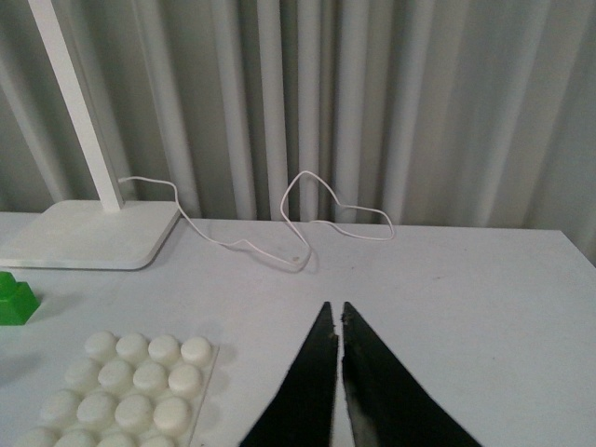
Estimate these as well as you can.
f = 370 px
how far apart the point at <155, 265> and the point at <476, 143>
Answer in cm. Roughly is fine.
48 centimetres
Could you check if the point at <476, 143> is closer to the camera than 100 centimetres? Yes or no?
yes
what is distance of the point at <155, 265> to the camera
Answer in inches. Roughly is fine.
19 inches
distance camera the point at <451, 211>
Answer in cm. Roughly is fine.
61 centimetres
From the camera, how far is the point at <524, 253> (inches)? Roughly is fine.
20 inches
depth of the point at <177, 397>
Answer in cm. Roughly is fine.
31 centimetres
